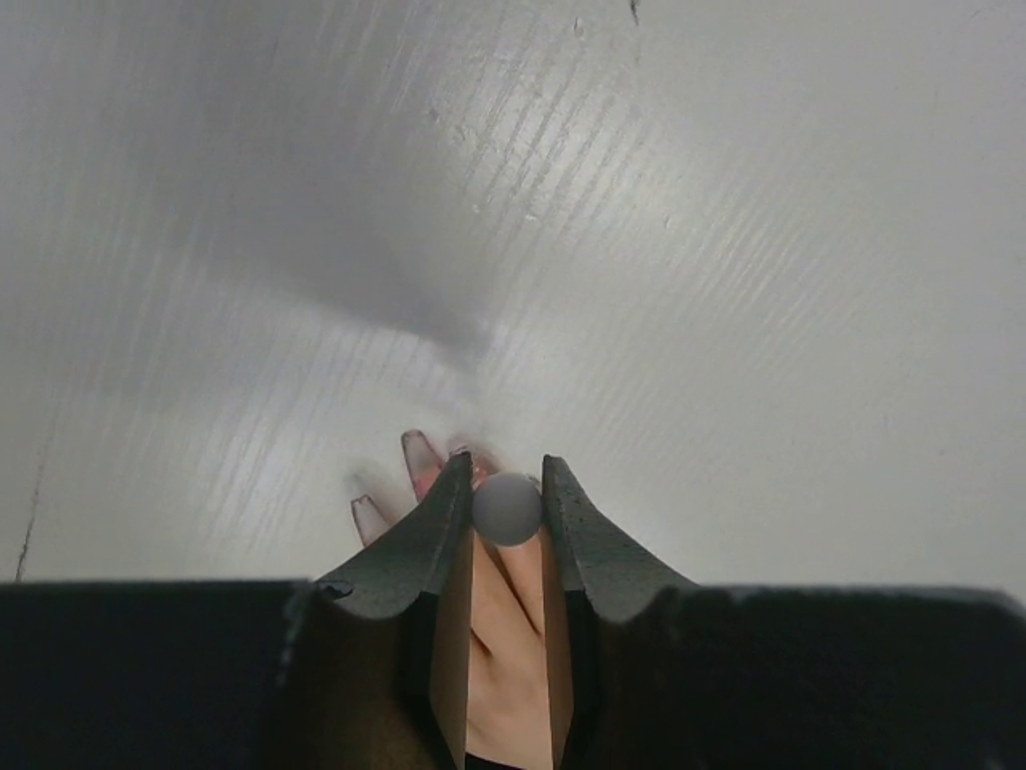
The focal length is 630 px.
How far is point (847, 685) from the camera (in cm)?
3.1
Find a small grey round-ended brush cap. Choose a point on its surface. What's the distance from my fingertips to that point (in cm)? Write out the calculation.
Where the fingertips would meet: at (509, 467), depth ≈ 14.9 cm
Small grey round-ended brush cap: at (508, 509), depth ≈ 12.3 cm
Forward = object depth - fingertip depth = 12.3 - 14.9 = -2.6 cm
Right of the fingertips ≈ 0.0 cm
Down from the fingertips ≈ 0.5 cm
Total distance = sqrt(forward^2 + right^2 + down^2) = sqrt((-2.6)^2 + 0.0^2 + 0.5^2) = 2.6 cm
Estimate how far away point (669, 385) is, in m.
0.194
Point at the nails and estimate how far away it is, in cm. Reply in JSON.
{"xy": [419, 457], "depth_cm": 18.6}
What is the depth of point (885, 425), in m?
0.226
